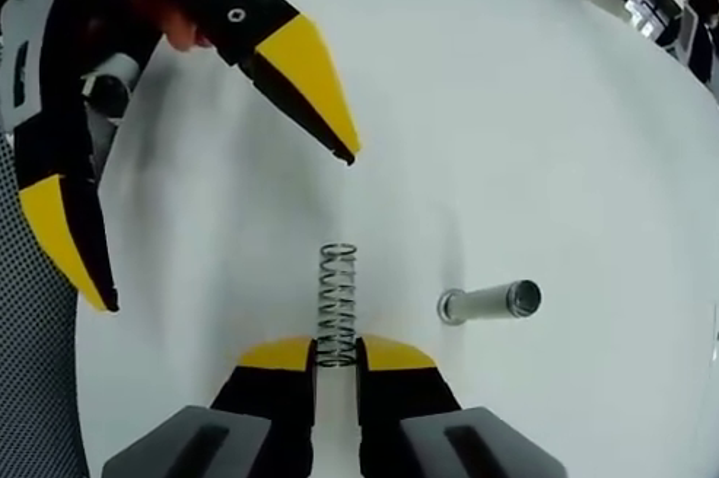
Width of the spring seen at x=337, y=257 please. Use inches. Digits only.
0.6
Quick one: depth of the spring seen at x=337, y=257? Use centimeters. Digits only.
13.0
